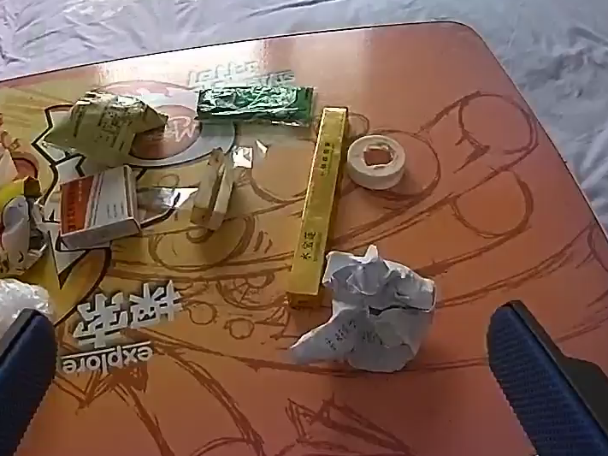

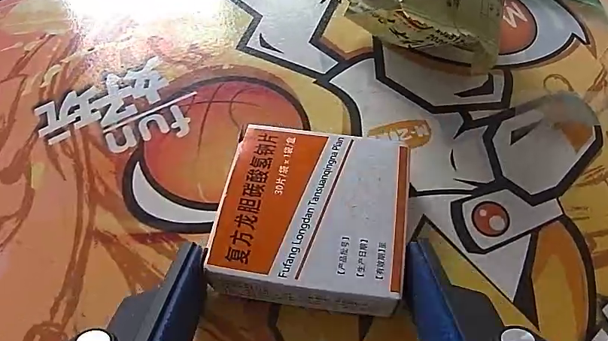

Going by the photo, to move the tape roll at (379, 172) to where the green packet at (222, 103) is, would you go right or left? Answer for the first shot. left
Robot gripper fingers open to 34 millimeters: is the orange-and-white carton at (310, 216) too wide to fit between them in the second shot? yep
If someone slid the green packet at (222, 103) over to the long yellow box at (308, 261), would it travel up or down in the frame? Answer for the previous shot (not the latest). down
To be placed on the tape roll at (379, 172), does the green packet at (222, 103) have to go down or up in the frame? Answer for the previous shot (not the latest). down
